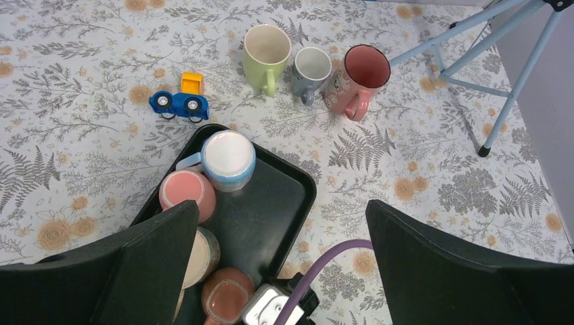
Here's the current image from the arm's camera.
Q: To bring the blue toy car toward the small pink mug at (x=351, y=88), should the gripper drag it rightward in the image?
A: Yes
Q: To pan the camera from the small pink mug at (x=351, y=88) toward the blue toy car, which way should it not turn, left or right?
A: Right
